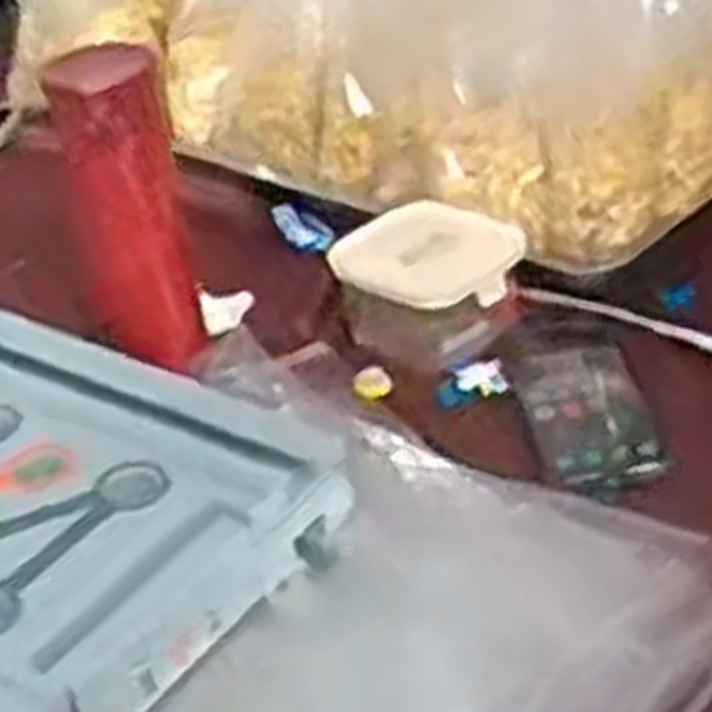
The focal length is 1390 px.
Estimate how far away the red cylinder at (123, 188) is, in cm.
84.2
